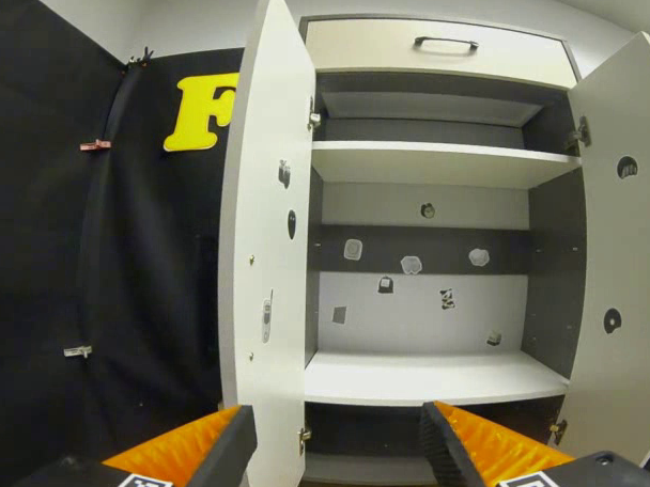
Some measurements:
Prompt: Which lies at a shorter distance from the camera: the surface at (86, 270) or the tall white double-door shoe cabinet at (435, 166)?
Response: The tall white double-door shoe cabinet at (435, 166)

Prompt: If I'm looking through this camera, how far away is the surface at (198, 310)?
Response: About 77.8 cm

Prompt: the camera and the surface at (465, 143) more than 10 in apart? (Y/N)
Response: Y

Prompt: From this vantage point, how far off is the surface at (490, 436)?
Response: About 9.4 cm

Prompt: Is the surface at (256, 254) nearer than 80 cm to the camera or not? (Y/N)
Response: Y

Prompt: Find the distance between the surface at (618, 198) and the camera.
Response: About 32.6 cm

